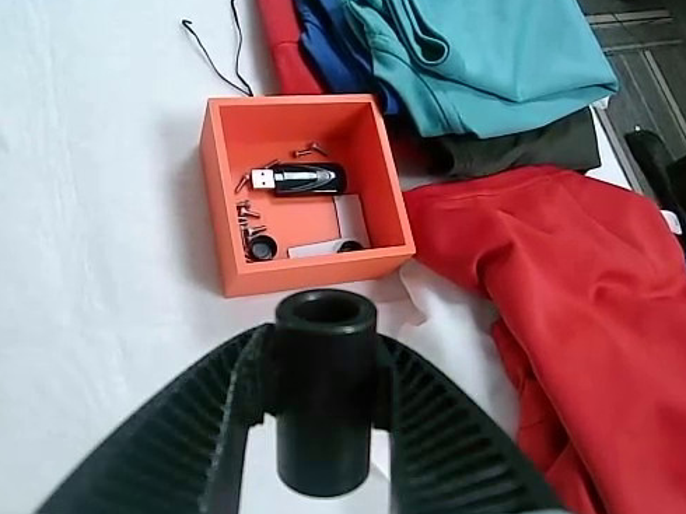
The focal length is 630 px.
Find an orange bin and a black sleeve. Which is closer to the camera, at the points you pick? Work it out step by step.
Orange bin: pixel (305, 191), depth ≈ 38.2 cm
Black sleeve: pixel (325, 401), depth ≈ 13.2 cm
Comparison: 13.2 < 38.2
Closer to the camera: black sleeve
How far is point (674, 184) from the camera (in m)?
1.372
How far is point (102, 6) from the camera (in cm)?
39.3
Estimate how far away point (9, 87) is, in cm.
36.0
